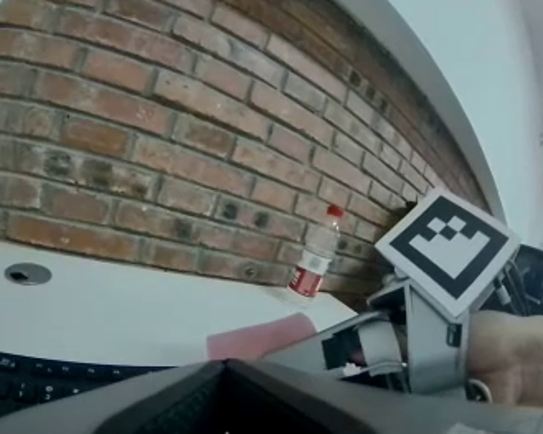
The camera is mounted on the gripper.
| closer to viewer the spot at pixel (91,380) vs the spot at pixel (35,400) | the spot at pixel (35,400) |
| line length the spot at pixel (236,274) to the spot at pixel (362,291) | 0.508 metres |
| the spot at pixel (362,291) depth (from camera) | 0.842 metres |
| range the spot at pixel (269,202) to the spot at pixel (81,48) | 0.460 metres |
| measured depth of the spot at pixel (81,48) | 0.294 metres |
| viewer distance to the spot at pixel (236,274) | 0.546 metres |
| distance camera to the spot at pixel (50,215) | 0.315 metres |
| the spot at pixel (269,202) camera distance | 0.551 metres |
